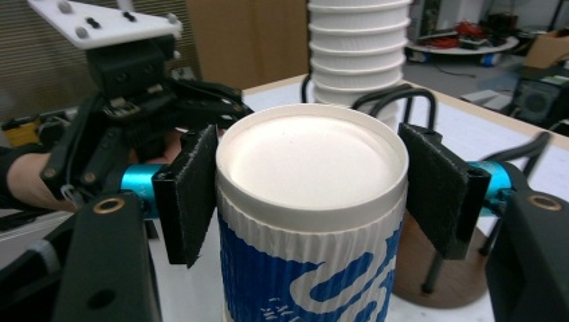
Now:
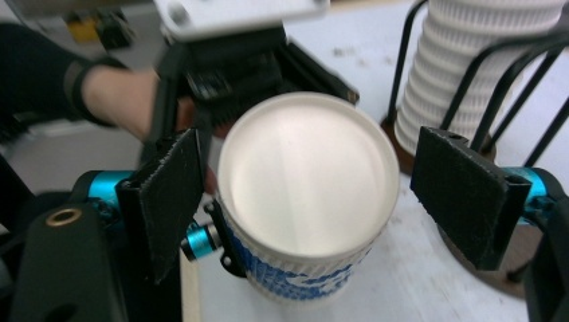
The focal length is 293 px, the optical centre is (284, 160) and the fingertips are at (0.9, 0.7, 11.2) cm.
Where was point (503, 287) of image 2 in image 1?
[421, 300]
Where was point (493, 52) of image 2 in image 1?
[360, 106]
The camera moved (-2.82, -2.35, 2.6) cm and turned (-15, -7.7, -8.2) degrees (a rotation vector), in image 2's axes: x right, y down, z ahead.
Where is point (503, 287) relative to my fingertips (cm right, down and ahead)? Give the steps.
Same point in image 1: (421, 300)
Lens distortion: small
Corrected for the turn = (421, 300) rotated by (15, 7.7, 8.2) degrees = (440, 240)
Shift in x = 440 - 503 = -63 px
Pixels from centre = 440 - 284 = 156 px
Depth = (focal length · move right - pixels from centre · move ahead) / shift = (293 · (-2.82) - 156 · 2.6) / (-63) = (-826.26 - 405.6) / (-63) = -1231.86 / (-63) = 19.6 cm
Right of the camera ≈ 14.9 cm
Down from the camera ≈ 8.6 cm
Offset = (right, down, depth) - fingertips = (14.9, 8.6, 19.6) - (0.9, 0.7, 11.2) = (14.0, 7.9, 8.4) cm
Between the fingers? no
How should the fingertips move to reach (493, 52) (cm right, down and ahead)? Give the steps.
Same point in image 1: (360, 106)
Lens distortion: small
Corrected for the turn = (360, 106) rotated by (15, 7.7, 8.2) degrees = (427, 32)
Shift in x = 427 - 493 = -66 px
Pixels from centre = 427 - 284 = 143 px
Depth = (focal length · move right - pixels from centre · move ahead) / shift = (293 · (-2.82) - 143 · 2.6) / (-66) = (-826.26 - 371.8) / (-66) = -1198.06 / (-66) = 18.2 cm
Right of the camera = (x - centre x) · depth / focal length = (493 - 284) · 18.2 / 293 = 13.0 cm
Down from the camera = (y - centre y) · depth / focal length = (52 - 160) · 18.2 / 293 = -6.7 cm
Offset = (right, down, depth) - fingertips = (13.0, -6.7, 18.2) - (0.9, 0.7, 11.2) = (12.1, -7.4, 7.0) cm
Between the fingers? no
